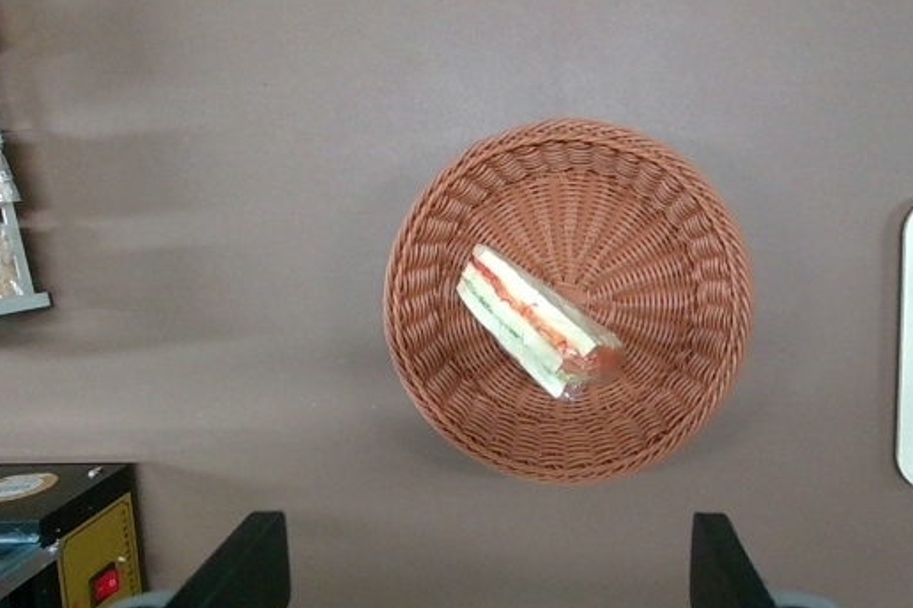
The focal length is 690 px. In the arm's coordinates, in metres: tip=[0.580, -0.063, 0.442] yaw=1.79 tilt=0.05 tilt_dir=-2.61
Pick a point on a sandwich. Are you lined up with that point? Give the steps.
Sandwich: pixel (538, 326)
Going straight down, the gripper lands at: (534, 322)
Gap right in the image ≈ 0.002 m
Gap up in the image ≈ -0.003 m
Image right, in the arm's axes = (cos(yaw), sin(yaw)) = (cos(1.79), sin(1.79)) = (-0.217, 0.976)
Image up, in the arm's axes = (-sin(yaw), cos(yaw)) = (-0.976, -0.217)
Move = gap right · image right + gap up · image up = 0.002 · (-0.217, 0.976) + (-0.003) · (-0.976, -0.217) = (0.002, 0.003) m
New position = tip + move = (0.580, -0.063) + (0.002, 0.003) = (0.582, -0.060) m
Length of the move = √(0.002² + 0.003²) = 0.004 m
Lined up (within 0.02 m)? 0.004 < 0.02, so yes
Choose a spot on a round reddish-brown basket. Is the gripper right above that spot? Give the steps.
Round reddish-brown basket: pixel (682, 223)
Going straight down, the gripper lands at: (534, 322)
Gap right in the image ≈ 0.120 m
Gap up in the image ≈ 0.072 m
Image right, in the arm's axes = (cos(yaw), sin(yaw)) = (cos(1.79), sin(1.79)) = (-0.217, 0.976)
Image up, in the arm's axes = (-sin(yaw), cos(yaw)) = (-0.976, -0.217)
Move = gap right · image right + gap up · image up = 0.120 · (-0.217, 0.976) + 0.072 · (-0.976, -0.217) = (-0.096, 0.101) m
New position = tip + move = (0.580, -0.063) + (-0.096, 0.101) = (0.484, 0.038) m
Length of the move = √((-0.096)² + 0.101²) = 0.139 m
Lined up (within 0.02 m)? 0.139 ≥ 0.02, so no
